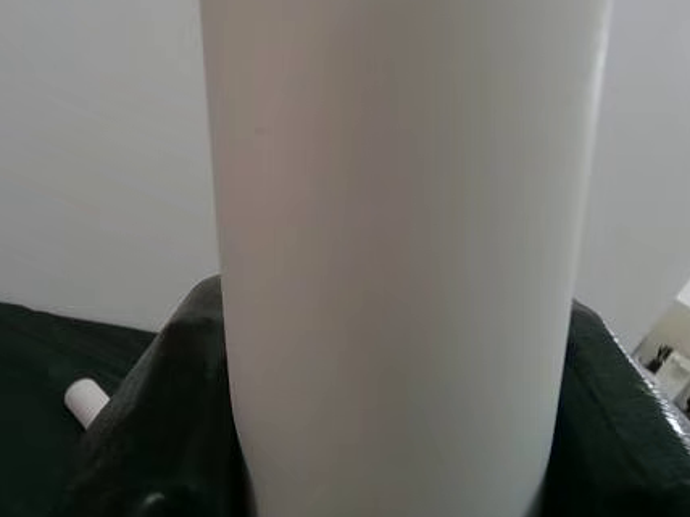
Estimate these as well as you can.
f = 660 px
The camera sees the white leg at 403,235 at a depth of 2.1 inches.
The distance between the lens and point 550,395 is 2.5 inches.
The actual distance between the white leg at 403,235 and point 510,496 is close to 1.1 inches.
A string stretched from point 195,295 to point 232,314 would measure 0.7 inches.
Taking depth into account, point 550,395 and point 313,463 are 0.9 inches apart.
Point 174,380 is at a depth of 2.5 inches.
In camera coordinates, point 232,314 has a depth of 2.4 inches.
